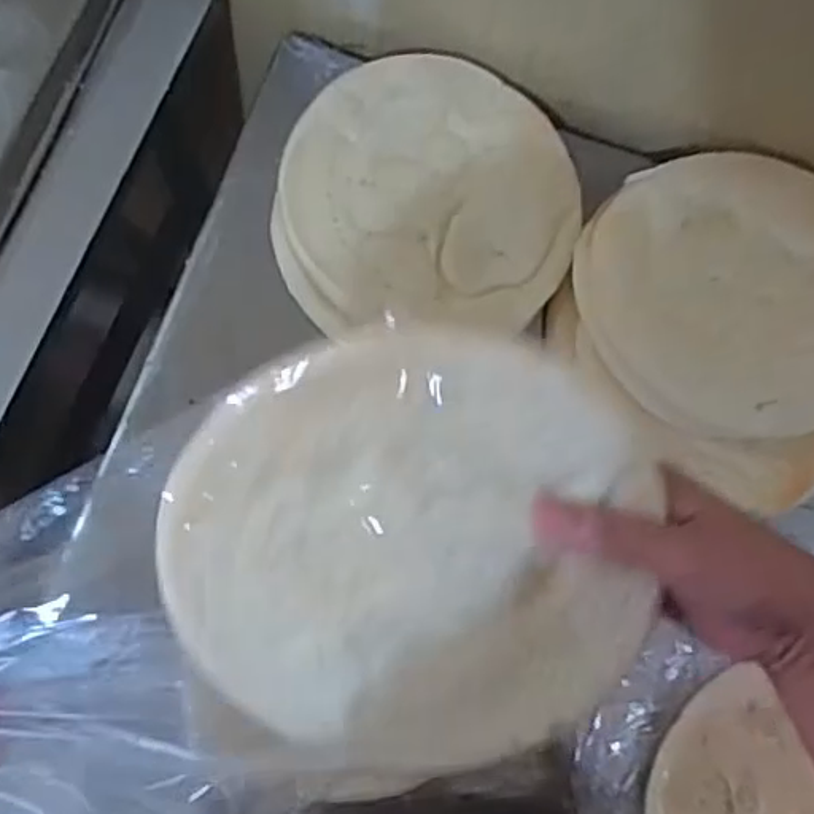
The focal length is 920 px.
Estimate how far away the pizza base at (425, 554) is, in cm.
37.2
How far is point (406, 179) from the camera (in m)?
0.613
